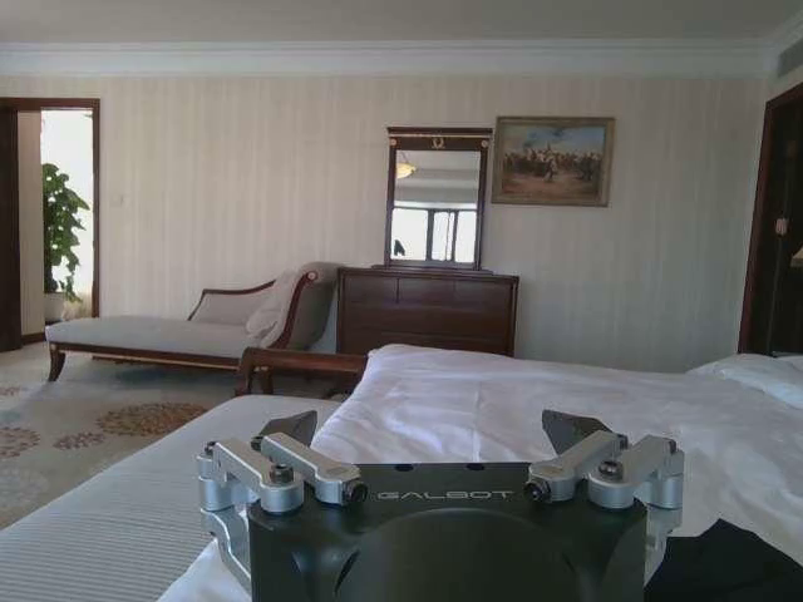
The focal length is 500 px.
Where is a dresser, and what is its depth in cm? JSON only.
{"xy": [428, 310], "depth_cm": 314.0}
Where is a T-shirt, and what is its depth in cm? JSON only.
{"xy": [727, 565], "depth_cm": 39.4}
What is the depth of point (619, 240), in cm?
342.4
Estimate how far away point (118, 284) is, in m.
3.93
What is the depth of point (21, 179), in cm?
409.3
